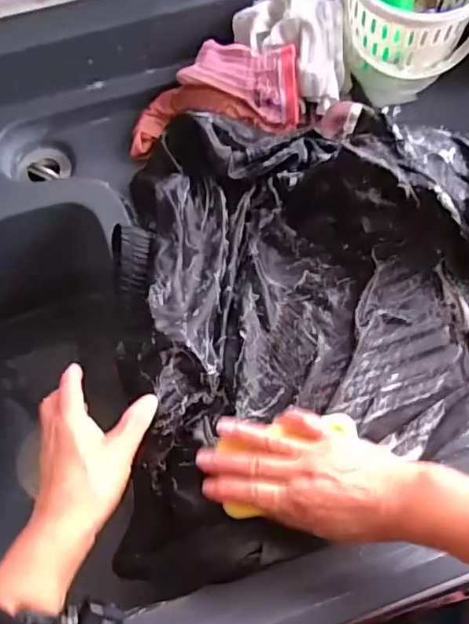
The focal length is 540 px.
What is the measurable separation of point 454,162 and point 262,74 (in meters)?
0.206

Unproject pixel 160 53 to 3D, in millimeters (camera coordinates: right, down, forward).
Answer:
(-76, -265, 623)

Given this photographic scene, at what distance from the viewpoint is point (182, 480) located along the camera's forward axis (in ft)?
1.482

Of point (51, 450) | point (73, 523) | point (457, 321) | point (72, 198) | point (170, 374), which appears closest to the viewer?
point (73, 523)

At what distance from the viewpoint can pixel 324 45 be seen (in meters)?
0.580

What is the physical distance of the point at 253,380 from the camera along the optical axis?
48.9 cm

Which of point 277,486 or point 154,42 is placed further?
point 154,42

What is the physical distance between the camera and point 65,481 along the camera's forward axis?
366 millimetres

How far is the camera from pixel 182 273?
0.515 m

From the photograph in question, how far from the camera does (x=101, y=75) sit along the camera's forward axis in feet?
2.033

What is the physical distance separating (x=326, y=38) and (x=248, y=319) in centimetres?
29.5

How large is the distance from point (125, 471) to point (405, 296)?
311 millimetres

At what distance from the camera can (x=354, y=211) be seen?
1.734 ft

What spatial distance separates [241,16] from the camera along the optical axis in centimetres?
58.9

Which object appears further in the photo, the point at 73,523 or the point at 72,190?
the point at 72,190

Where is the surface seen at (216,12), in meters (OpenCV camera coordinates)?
(-0.017, -0.300, 0.613)

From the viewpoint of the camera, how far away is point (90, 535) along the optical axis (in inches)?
14.26

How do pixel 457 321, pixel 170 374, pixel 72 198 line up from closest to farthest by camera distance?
pixel 170 374
pixel 457 321
pixel 72 198

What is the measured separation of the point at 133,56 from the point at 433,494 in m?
0.529

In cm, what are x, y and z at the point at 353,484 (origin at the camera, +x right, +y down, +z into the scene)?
(9.0, 13.1, 38.8)

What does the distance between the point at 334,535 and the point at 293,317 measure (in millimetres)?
209

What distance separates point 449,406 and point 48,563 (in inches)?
13.74
